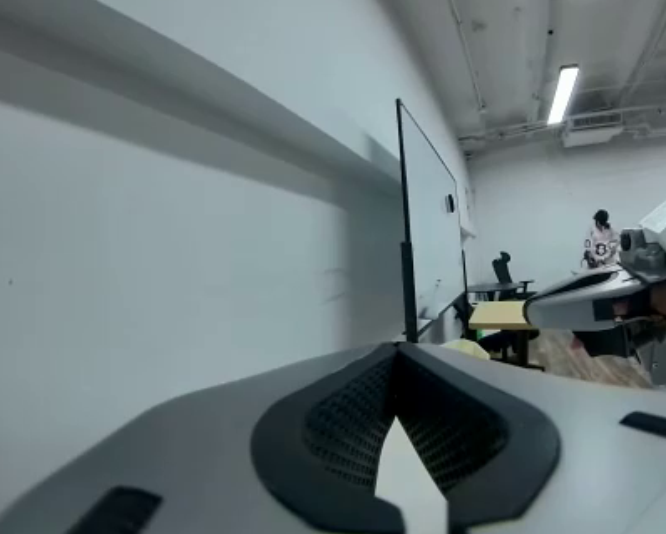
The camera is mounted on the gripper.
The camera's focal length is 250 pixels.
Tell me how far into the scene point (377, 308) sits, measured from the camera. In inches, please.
I'd say 51 inches.

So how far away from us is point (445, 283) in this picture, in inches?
About 48 inches.

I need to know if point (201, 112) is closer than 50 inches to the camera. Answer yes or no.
Yes.

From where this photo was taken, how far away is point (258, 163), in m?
Close to 0.73 metres.

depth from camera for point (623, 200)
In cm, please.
I'd say 247 centimetres.

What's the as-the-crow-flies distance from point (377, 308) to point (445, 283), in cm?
It's about 38 centimetres.

